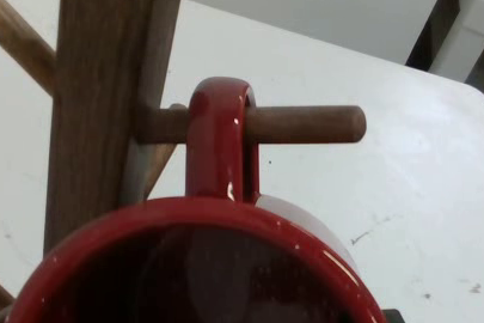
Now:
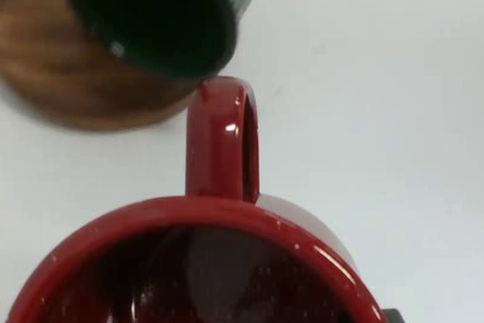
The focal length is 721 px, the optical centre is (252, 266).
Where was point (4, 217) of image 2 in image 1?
out of view
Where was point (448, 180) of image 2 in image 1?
out of view
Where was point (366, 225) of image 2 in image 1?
out of view
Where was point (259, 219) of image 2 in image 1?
moved
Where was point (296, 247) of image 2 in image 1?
moved
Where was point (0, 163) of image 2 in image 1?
out of view
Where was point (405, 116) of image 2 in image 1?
out of view
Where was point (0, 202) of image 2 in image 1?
out of view
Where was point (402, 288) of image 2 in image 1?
out of view
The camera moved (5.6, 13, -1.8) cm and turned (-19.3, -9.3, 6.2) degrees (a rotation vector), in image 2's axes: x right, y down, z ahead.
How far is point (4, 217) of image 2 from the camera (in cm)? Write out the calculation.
In image 1: out of view, so can't triangulate
Depth ≈ 39.4 cm
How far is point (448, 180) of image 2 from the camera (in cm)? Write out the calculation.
In image 1: out of view, so can't triangulate
Depth ≈ 43.5 cm
